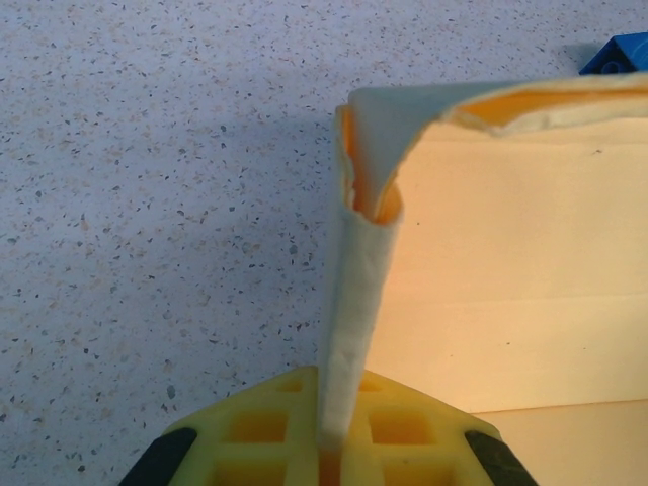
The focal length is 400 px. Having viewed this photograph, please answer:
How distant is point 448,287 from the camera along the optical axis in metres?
0.10

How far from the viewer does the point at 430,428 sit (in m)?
0.06

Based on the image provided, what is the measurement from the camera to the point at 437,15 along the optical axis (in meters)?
0.29

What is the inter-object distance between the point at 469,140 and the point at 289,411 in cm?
6.2

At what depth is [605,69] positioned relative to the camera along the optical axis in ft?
0.89

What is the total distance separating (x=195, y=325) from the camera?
18.1cm

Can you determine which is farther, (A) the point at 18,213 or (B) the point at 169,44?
(B) the point at 169,44

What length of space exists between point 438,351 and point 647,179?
0.07 meters

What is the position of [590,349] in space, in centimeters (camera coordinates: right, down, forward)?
(8.1, 3.3, 11.9)

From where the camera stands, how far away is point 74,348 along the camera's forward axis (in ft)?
0.56

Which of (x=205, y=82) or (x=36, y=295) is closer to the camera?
(x=36, y=295)

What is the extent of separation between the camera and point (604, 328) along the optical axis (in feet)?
0.38

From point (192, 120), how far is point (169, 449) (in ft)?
0.66

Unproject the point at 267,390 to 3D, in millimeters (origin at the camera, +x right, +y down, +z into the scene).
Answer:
(-11, 29, 77)

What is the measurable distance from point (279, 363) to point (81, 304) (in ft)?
0.31

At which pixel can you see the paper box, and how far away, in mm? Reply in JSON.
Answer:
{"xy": [506, 284], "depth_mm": 101}

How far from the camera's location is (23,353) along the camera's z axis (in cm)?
16.7
